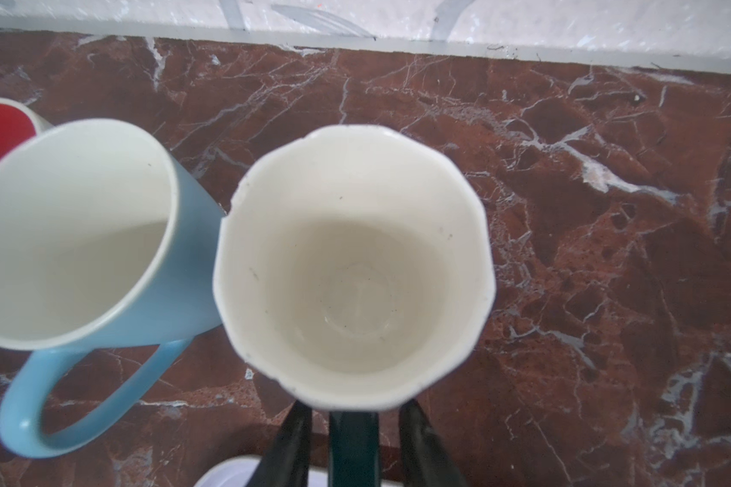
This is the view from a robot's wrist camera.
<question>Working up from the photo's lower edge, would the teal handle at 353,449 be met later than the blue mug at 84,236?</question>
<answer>no</answer>
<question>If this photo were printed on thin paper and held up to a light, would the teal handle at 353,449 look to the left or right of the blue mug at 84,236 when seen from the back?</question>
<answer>left</answer>
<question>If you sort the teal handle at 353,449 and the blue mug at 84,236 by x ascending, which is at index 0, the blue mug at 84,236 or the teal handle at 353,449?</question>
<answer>the blue mug</answer>
